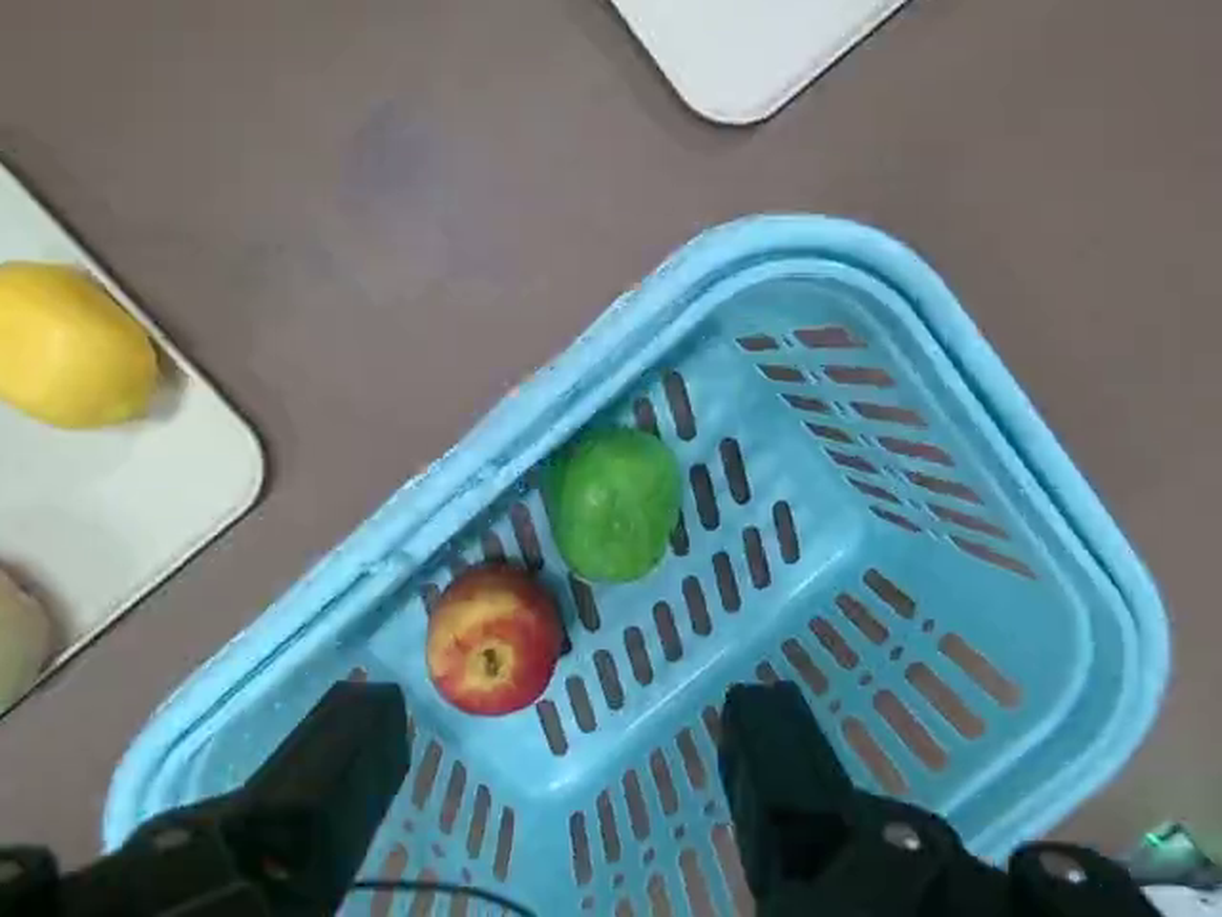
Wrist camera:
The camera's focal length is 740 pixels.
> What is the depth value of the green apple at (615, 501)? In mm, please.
It's about 332 mm away.
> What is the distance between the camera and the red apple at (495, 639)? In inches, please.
Depth: 13.8 in.
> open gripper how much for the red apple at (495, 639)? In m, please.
Approximately 0.065 m.
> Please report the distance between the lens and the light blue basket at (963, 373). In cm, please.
22.6 cm, roughly.
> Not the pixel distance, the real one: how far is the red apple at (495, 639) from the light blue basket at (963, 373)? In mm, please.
Roughly 234 mm.
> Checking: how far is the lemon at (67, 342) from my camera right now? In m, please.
Depth: 0.311 m.
